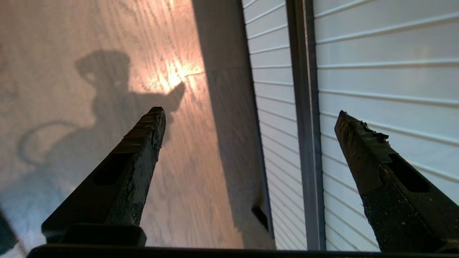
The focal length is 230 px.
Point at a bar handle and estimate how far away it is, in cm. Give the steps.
Pixel: (305, 118)
Endpoints: (297, 125), (319, 124)
Apparent size = sqrt((319 - 297)^2 + (125 - 124)^2) = 22 px
Real size: about 2.2 cm
Distance from the camera = focal length * real size / apparent size = 230 * 2.2 / 22 = 23.0 cm
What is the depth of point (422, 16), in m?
0.12
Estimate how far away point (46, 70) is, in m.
0.37
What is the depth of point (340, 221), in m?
0.22
